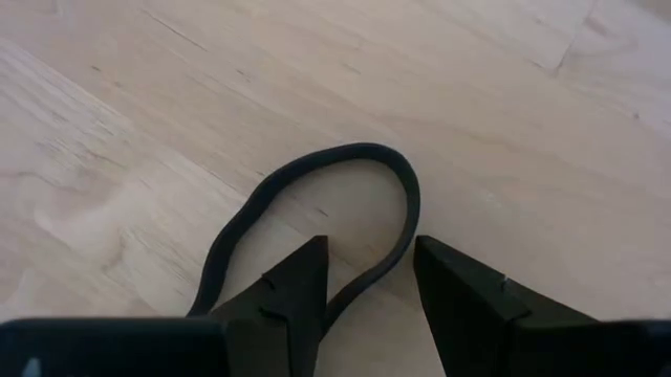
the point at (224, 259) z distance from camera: 109 mm
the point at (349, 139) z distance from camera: 115 mm
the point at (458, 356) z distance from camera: 76 mm
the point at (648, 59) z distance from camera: 115 mm
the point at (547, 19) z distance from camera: 119 mm
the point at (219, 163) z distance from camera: 115 mm
